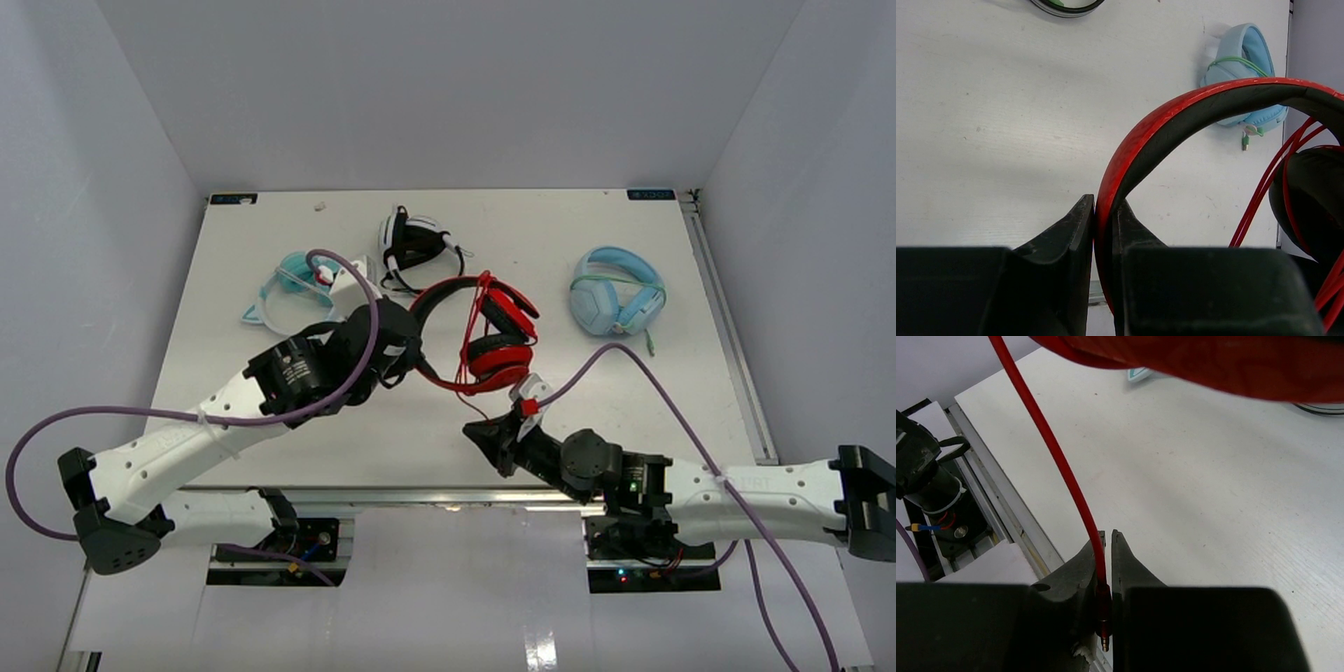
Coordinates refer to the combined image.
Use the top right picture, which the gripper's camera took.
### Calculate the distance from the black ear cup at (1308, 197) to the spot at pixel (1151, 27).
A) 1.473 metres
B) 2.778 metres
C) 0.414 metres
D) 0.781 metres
C)

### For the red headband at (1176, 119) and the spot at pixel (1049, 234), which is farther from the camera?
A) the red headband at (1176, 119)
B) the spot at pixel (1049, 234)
A)

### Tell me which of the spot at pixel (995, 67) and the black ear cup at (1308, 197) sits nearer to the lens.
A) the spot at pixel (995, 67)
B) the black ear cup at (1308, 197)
B)

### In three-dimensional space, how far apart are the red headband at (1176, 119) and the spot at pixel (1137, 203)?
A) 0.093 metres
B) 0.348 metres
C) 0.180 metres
B)

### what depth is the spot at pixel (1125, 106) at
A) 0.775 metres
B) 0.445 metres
B)

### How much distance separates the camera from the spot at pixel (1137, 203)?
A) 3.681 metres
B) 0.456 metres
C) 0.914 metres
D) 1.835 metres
B)

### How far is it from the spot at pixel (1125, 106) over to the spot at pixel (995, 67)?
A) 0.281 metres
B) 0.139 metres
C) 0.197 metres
C)

